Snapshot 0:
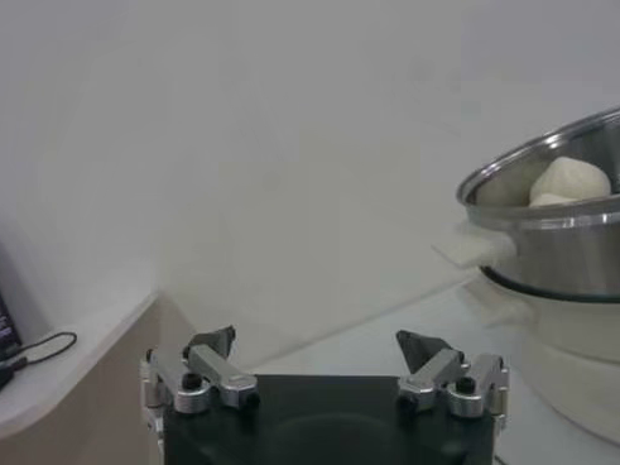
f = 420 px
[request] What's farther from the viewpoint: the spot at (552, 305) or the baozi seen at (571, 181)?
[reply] the baozi seen at (571, 181)
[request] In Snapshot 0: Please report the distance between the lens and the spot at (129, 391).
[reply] 791 millimeters
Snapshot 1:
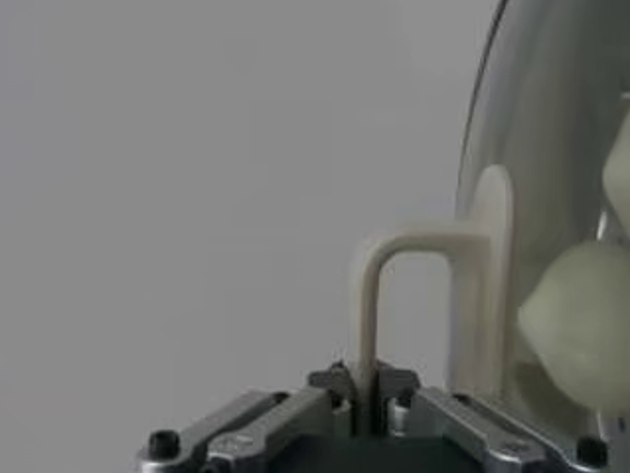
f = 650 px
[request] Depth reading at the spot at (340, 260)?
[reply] 545 millimeters
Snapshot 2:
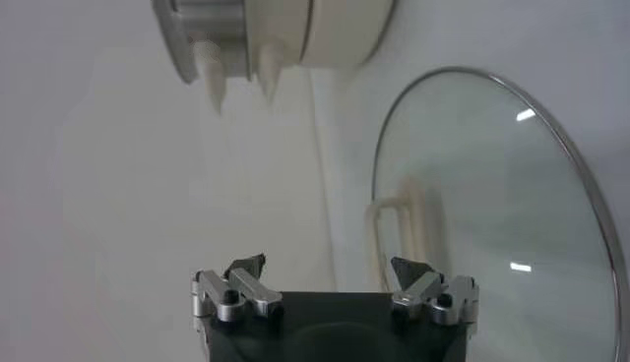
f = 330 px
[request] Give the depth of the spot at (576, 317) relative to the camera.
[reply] 188 millimeters
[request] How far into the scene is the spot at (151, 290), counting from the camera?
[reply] 636 millimeters
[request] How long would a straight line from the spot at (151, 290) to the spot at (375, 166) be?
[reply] 509 millimeters
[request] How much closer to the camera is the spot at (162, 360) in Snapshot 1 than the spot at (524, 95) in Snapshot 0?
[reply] 120 millimeters
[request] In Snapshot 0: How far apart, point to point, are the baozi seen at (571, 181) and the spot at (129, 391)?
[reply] 801 millimeters
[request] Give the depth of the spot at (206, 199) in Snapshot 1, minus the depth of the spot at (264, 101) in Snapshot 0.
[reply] -151 millimeters
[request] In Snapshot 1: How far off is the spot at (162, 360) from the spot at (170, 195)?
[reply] 140 millimeters
